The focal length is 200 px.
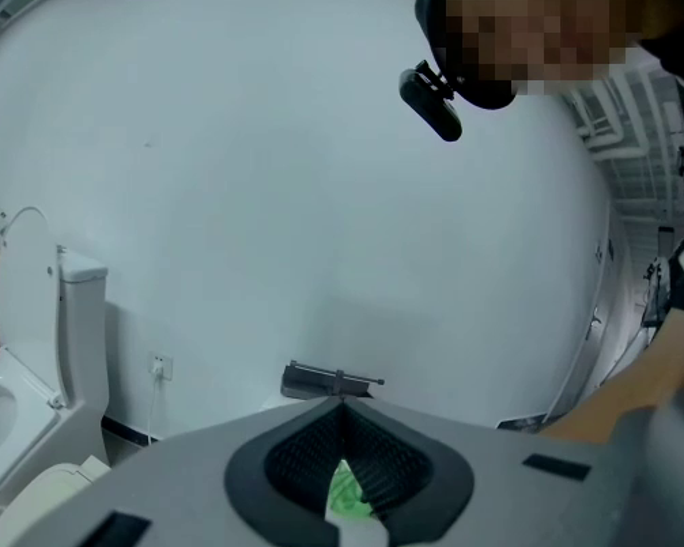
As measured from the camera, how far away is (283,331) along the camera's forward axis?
0.523m

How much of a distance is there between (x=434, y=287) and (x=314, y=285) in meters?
0.369

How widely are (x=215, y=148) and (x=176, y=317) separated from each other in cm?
46.2

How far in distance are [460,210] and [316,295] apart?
0.533 metres

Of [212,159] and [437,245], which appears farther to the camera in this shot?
[437,245]

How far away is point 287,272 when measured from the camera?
51.4 cm

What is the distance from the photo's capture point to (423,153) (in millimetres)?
573

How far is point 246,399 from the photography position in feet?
1.680

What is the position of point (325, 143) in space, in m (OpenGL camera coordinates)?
(-0.042, 0.349, -0.510)

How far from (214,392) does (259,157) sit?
67.6 cm

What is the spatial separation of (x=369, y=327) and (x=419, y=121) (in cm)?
66.2

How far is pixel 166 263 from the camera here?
444 mm

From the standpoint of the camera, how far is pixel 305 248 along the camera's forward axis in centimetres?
51.9

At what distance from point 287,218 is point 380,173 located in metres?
0.282

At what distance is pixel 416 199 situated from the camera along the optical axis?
22.70 inches

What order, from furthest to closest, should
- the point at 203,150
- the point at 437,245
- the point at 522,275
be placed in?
the point at 522,275
the point at 437,245
the point at 203,150

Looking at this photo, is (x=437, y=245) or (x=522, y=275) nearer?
(x=437, y=245)

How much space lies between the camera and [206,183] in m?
0.453

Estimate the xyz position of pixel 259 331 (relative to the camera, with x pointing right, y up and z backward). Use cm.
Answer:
(-22.3, -15.2, -50.9)

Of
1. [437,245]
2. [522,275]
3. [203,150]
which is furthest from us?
[522,275]

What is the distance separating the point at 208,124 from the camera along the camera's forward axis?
1.438 ft

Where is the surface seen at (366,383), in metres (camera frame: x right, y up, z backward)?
(0.082, -0.356, -0.607)
